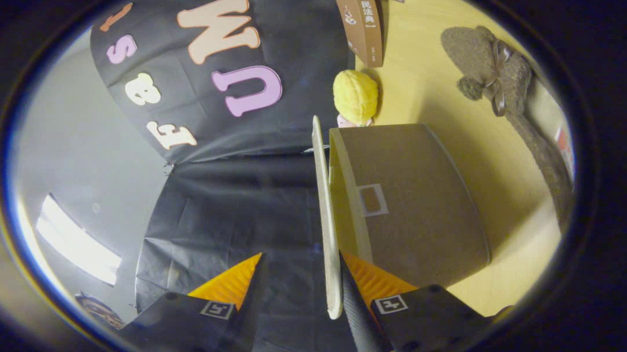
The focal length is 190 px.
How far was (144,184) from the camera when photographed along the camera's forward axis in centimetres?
108.6

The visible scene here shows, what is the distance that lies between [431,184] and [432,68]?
21.9 cm

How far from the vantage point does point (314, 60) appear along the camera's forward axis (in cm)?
68.8

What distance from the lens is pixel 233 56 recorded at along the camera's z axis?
2.028 feet

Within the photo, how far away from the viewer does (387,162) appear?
22.0 cm

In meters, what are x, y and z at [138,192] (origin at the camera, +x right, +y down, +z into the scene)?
(-1.336, 0.137, 0.993)

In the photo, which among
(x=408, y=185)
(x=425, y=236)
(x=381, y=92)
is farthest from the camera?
(x=381, y=92)

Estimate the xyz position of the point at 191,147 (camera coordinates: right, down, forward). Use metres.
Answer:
(-0.859, -0.239, 1.138)

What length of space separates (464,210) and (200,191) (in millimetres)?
1247

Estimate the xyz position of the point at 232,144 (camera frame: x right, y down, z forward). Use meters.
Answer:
(-0.528, -0.240, 1.158)

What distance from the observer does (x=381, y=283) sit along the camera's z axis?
82mm

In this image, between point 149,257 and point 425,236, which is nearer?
point 425,236

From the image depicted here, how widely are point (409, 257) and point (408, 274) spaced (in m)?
0.02

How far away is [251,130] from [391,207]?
105.6cm

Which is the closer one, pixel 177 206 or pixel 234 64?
pixel 234 64

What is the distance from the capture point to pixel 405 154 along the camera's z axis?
22.8 cm

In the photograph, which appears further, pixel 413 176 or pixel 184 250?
pixel 184 250

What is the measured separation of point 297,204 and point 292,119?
532 millimetres

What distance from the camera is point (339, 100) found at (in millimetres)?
485

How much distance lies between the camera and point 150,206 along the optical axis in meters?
1.07

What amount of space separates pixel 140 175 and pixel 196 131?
2.495 ft

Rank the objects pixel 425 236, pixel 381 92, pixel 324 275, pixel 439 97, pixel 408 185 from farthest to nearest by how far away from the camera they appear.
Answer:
1. pixel 324 275
2. pixel 381 92
3. pixel 439 97
4. pixel 408 185
5. pixel 425 236

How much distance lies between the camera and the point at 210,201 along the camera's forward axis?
981 millimetres
